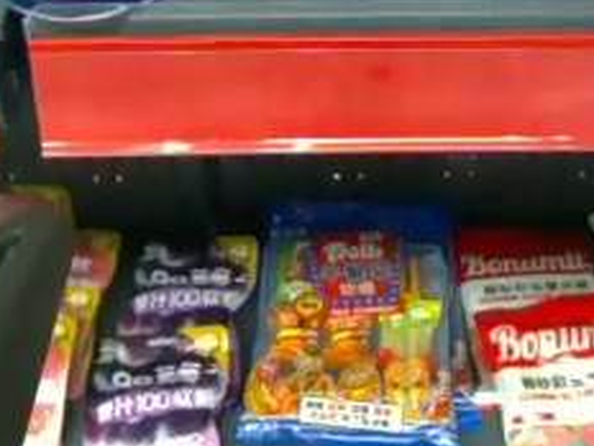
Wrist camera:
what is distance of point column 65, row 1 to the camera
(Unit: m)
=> 0.29
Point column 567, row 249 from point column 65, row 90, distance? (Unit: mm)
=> 532
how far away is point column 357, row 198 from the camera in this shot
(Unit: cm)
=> 76
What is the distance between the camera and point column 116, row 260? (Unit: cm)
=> 74
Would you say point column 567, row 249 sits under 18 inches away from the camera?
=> no
